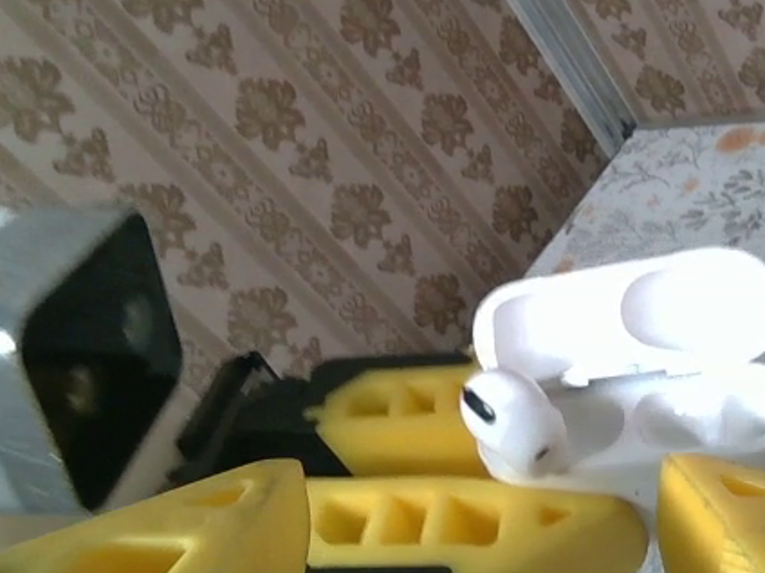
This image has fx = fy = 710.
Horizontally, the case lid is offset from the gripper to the right.
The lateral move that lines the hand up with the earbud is 0.006 m to the right.
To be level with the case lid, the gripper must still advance 0.036 m.
